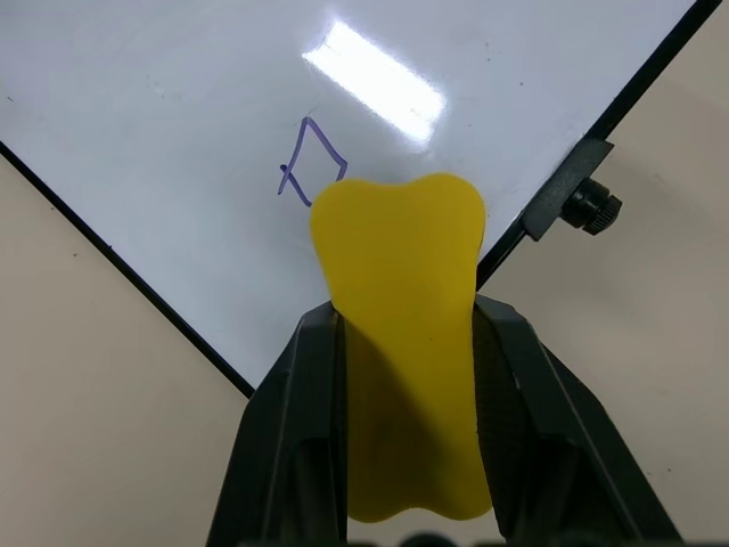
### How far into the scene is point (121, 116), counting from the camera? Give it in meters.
0.181

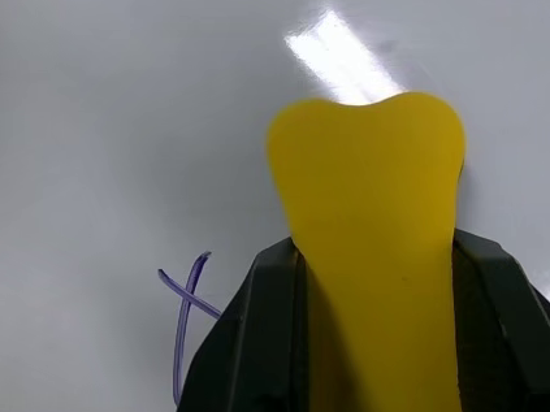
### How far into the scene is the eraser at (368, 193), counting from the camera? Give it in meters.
0.089

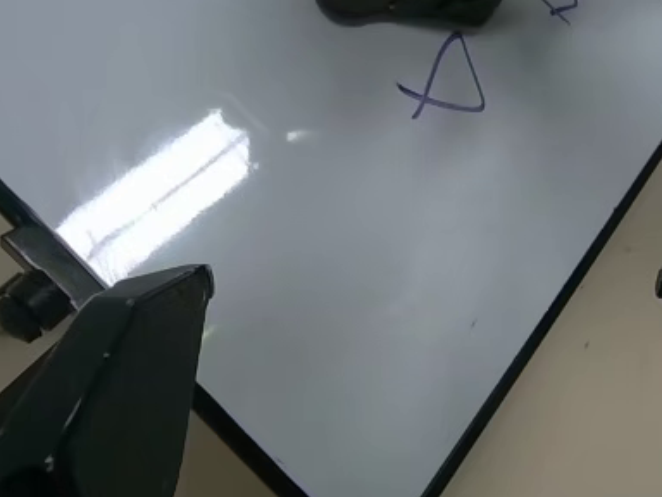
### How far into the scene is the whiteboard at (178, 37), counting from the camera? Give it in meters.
0.196

